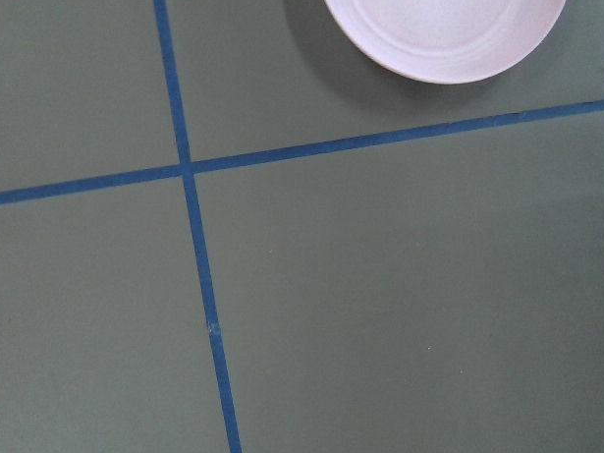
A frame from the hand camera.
Give me the depth of the surface at <206, 368>. Measure in millimeters.

386 mm

From the camera's point of view, is the surface at <449, 74> more than 700 mm away?

no

Distance of the surface at <206, 266> from camera < 200 mm?

no

Guess how far the surface at <137, 423> is from the lens. Measure in millimeters.

379 mm

